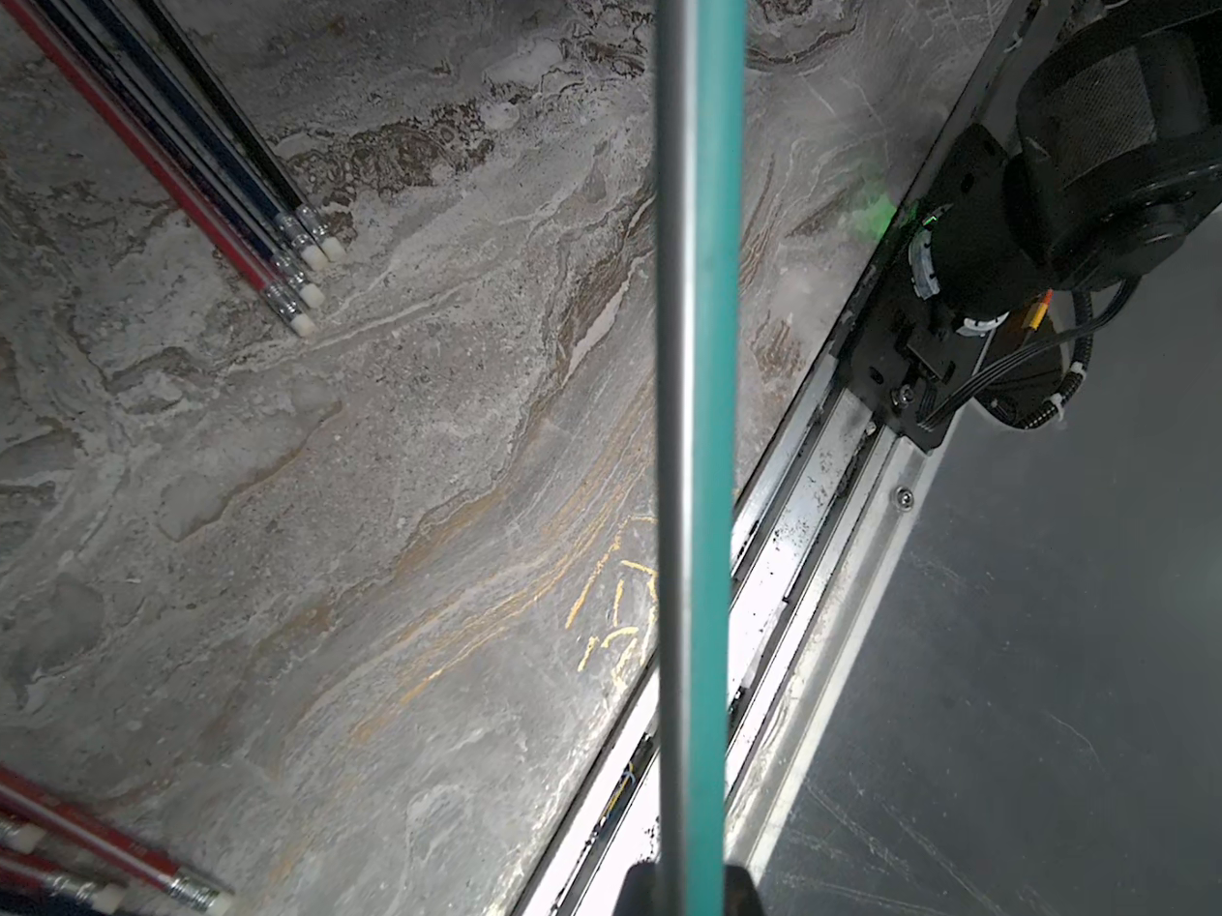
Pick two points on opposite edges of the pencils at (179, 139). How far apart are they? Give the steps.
Physical span ~ 3.8 cm
Edge pixels: (149, 167), (230, 95)
Apparent span = sqrt((230 - 149)**2 + (167 - 95)**2) = 108 px
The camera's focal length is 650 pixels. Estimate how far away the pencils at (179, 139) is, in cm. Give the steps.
Distance = focal length * physical span / apparent span = 650 * 3.8 / 108 = 22.9 cm
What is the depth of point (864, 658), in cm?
31.7
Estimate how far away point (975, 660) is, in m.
0.345
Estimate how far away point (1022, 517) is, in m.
0.374
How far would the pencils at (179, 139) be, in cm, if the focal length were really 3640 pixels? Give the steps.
Distance = focal length * physical span / apparent span = 3640 * 3.8 / 108 = 128.1 cm
